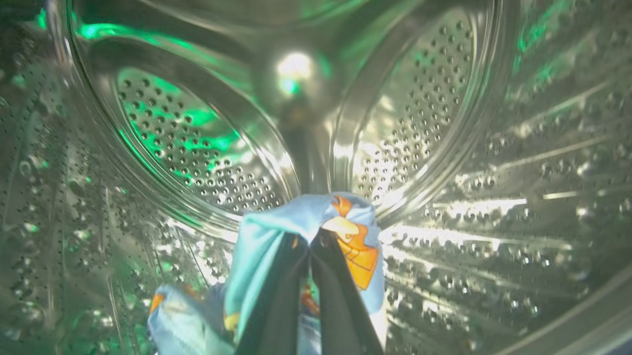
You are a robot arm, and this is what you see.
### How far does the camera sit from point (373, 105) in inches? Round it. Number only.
12

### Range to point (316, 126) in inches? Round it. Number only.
12

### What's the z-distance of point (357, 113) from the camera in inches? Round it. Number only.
12

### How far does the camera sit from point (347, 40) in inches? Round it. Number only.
10

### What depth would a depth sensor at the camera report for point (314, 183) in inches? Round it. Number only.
13

